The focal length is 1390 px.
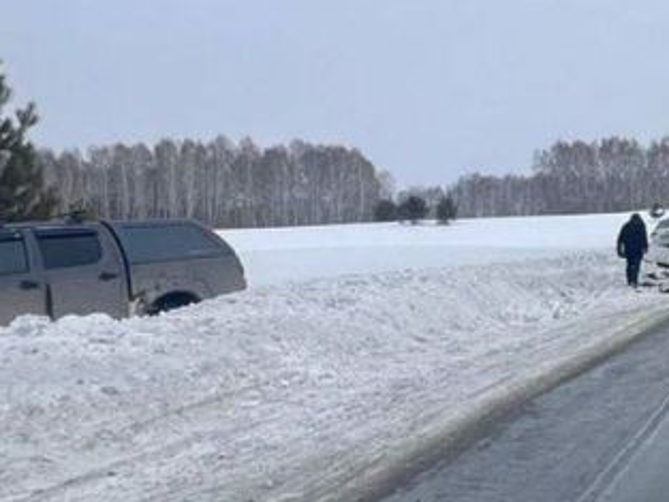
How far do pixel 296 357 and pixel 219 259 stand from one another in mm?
3495

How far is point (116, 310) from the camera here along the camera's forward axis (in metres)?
16.0

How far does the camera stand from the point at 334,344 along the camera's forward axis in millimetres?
15919

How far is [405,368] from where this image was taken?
14930 mm

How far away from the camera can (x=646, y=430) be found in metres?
10.6

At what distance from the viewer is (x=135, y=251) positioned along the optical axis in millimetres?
16607

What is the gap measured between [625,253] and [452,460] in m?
21.9

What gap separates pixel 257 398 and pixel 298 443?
2351 millimetres

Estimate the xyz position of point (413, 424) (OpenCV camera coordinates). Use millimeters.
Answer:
(631, 1381, 11045)

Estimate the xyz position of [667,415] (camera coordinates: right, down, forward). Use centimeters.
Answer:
(274, 135, 1138)

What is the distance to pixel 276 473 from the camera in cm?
899

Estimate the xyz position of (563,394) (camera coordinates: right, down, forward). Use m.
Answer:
(2.13, 1.33, 12.88)

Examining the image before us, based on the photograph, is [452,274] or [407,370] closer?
[407,370]

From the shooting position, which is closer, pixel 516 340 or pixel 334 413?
pixel 334 413

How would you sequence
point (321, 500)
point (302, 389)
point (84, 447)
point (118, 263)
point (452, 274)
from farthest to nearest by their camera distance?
point (452, 274) > point (118, 263) > point (302, 389) > point (84, 447) > point (321, 500)

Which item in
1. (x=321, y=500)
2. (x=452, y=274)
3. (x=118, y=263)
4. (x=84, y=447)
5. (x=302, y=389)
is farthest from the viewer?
(x=452, y=274)

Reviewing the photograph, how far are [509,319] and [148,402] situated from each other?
1160 centimetres

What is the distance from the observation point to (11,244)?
15213mm

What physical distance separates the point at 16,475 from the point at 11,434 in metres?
1.19

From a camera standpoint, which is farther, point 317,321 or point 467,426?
point 317,321

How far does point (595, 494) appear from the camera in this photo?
27.0 feet

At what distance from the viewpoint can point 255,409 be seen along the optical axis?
1180 cm

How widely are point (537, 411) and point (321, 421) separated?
196 cm
